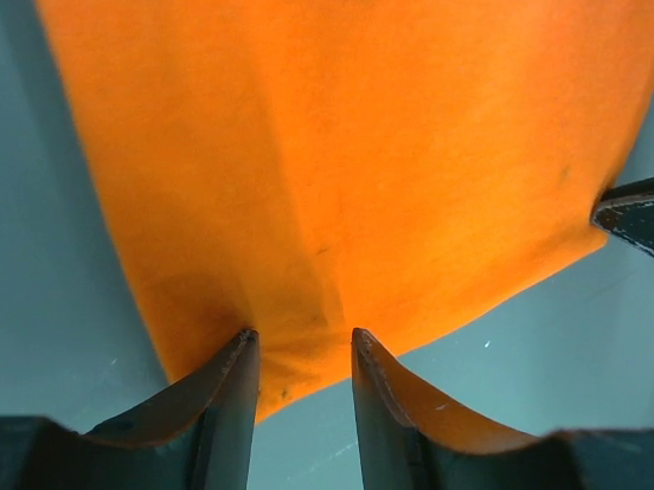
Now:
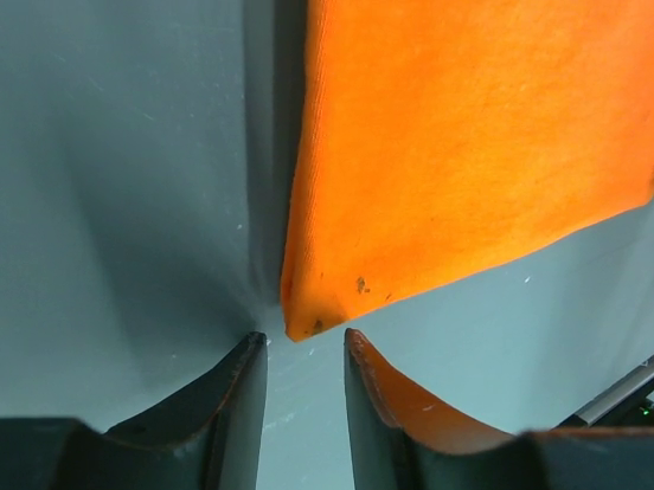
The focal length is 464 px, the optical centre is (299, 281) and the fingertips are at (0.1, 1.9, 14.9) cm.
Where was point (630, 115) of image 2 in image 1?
[540, 176]
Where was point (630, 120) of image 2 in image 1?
[542, 180]
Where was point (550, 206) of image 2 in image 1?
[466, 278]
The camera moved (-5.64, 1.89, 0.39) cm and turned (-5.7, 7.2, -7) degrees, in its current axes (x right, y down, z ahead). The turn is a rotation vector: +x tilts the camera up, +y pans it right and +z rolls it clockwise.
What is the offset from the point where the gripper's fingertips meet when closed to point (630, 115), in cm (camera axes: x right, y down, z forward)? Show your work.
Same point in image 1: (540, 176)
Lens distortion: small
With the camera's turn undone = (540, 176) rotated by (5.7, -7.2, 7) degrees = (488, 160)
Parallax in x = 488 − 630 = -142 px
Pixels from centre = 488 − 299 = 189 px
Depth = (focal length × move right − pixels from centre × move ahead) ÷ parallax = (464 × (-5.64) − 189 × 0.39) ÷ (-142) = (-2616.96 − 73.71) ÷ (-142) = -2690.67 ÷ (-142) = 18.9 cm
Right of the camera ≈ 13.7 cm
Down from the camera ≈ -6.9 cm
From the fingertips = (right, down, depth) − fingertips = (13.7, -6.9, 18.9) − (0.1, 1.9, 14.9) = (13.6, -8.8, 4.0) cm
Between the fingers? no
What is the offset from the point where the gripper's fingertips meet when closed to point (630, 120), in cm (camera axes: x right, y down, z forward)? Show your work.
Same point in image 1: (542, 180)
Lens distortion: small
With the camera's turn undone = (542, 180) rotated by (5.7, -7.2, 7) degrees = (489, 164)
Parallax in x = 489 − 630 = -141 px
Pixels from centre = 489 − 299 = 190 px
Depth = (focal length × move right − pixels from centre × move ahead) ÷ parallax = (464 × (-5.64) − 190 × 0.39) ÷ (-141) = (-2616.96 − 74.1) ÷ (-141) = -2691.06 ÷ (-141) = 19.1 cm
Right of the camera ≈ 13.8 cm
Down from the camera ≈ -6.7 cm
From the fingertips = (right, down, depth) − fingertips = (13.8, -6.7, 19.1) − (0.1, 1.9, 14.9) = (13.7, -8.6, 4.2) cm
Between the fingers? no
